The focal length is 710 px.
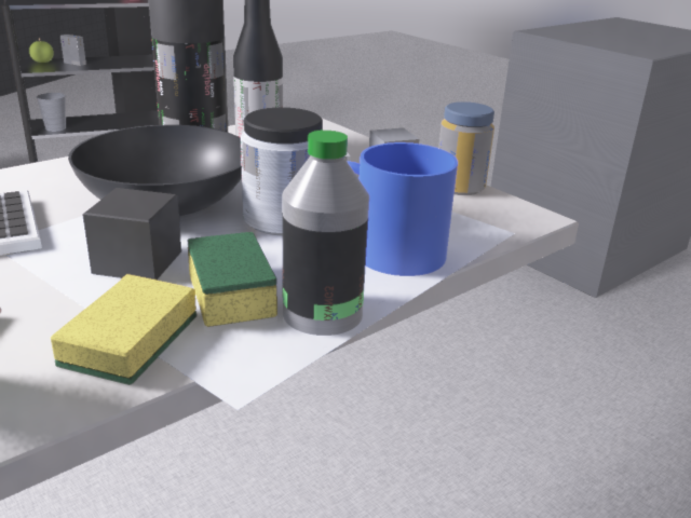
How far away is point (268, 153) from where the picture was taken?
2.272 feet

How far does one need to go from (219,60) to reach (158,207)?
300 mm

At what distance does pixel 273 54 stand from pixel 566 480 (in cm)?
127.6

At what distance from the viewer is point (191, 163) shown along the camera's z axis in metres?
0.86

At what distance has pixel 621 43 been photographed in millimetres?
2249

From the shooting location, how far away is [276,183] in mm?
706

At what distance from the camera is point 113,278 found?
0.65m

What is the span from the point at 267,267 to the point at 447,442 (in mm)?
1285

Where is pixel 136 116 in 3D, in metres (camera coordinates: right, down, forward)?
(-0.774, -0.530, 2.619)

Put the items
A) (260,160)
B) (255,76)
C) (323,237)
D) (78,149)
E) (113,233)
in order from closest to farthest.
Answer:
(323,237) → (113,233) → (260,160) → (78,149) → (255,76)

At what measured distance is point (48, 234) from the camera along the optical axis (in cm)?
72.0

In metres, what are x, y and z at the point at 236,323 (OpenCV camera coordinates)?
(-0.091, 0.054, 0.590)

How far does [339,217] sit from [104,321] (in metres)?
0.20

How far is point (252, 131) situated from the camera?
0.70 meters

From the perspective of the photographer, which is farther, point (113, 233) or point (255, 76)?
point (255, 76)

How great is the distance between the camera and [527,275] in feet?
8.35

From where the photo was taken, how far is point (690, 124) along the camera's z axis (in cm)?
236.7

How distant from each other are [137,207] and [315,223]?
0.20 m

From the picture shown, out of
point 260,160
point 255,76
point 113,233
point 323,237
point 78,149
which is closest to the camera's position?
point 323,237

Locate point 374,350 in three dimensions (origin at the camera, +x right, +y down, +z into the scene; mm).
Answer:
(85, 271, 2098)

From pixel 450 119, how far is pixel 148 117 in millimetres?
2015

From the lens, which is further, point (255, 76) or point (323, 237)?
point (255, 76)

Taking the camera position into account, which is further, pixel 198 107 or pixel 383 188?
pixel 198 107
